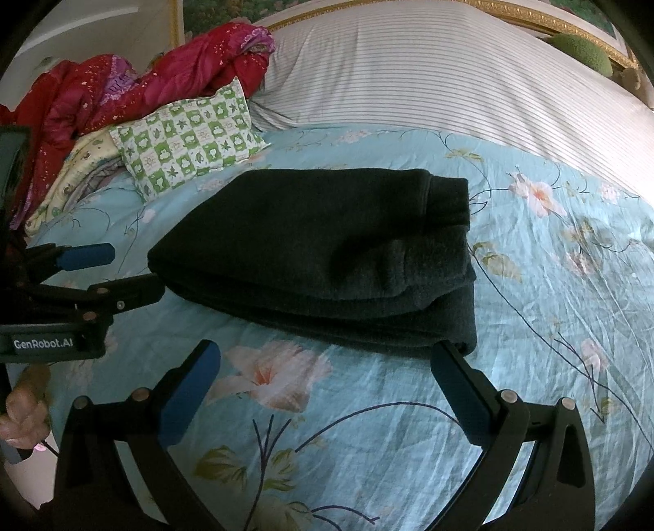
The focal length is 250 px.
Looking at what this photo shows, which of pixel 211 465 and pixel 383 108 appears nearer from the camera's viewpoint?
pixel 211 465

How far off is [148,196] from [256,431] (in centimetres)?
51.0

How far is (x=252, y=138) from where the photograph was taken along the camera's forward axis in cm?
53.8

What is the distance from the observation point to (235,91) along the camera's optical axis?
1.577 feet

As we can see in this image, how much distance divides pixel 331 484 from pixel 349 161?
1.419ft

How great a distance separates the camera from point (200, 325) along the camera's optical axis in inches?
6.60

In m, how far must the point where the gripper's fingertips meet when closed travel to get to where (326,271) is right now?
0.04

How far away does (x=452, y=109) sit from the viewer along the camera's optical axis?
37.7 centimetres

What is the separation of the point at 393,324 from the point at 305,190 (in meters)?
0.12

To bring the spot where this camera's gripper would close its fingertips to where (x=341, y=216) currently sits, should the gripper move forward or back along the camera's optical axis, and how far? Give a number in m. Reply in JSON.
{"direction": "forward", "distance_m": 0.027}

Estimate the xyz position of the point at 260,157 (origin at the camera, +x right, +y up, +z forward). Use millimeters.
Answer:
(-140, 251, 503)

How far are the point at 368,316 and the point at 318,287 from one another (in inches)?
1.18

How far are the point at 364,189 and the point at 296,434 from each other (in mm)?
160

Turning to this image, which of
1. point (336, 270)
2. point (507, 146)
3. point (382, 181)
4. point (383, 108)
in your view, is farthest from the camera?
point (383, 108)

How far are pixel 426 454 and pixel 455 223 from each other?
121 mm

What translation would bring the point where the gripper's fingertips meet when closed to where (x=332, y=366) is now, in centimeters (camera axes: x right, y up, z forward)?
(0.4, -2.0, 0.9)

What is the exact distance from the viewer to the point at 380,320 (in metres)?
0.13

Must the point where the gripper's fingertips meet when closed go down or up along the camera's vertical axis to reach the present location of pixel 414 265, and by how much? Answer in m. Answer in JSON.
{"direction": "up", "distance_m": 0.039}

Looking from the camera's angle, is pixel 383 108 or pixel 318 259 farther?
pixel 383 108

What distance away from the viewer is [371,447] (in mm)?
98

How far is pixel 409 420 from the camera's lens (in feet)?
0.35

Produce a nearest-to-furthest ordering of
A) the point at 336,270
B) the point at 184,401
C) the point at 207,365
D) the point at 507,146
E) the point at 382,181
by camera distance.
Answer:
the point at 184,401
the point at 207,365
the point at 336,270
the point at 382,181
the point at 507,146

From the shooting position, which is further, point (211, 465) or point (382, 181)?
point (382, 181)

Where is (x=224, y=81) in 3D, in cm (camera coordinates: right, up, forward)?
(-25.3, 47.9, 46.4)

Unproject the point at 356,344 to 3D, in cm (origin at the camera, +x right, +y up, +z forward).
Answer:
(1.9, -4.5, 14.7)

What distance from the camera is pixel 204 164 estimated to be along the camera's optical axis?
475mm

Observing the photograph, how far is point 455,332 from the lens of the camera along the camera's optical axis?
0.381 feet
